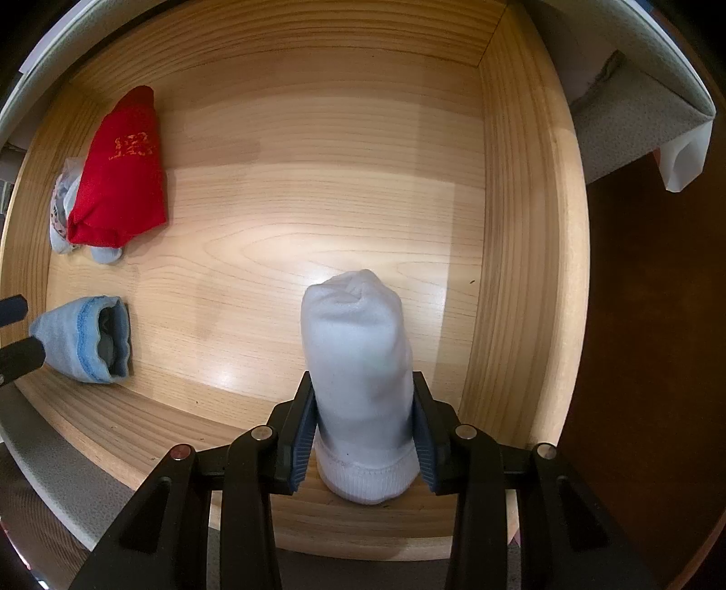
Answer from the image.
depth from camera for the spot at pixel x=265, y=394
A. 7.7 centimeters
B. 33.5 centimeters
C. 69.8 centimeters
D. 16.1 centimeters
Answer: D
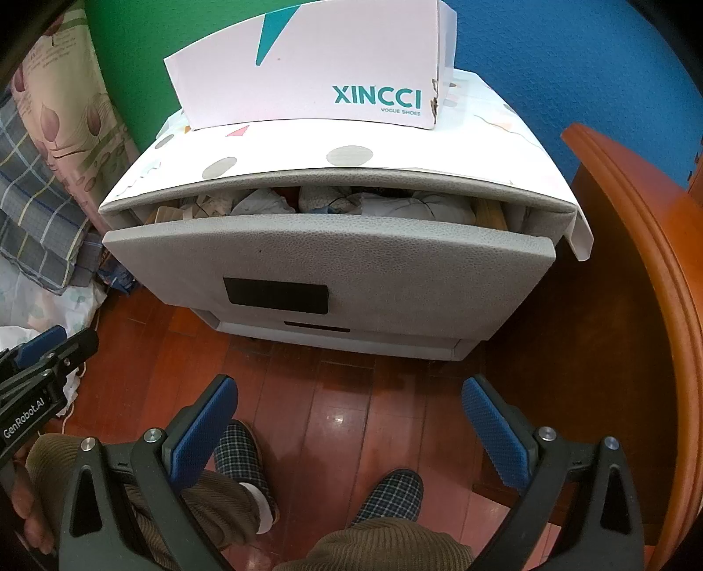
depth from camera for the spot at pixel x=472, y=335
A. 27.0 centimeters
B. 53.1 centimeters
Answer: A
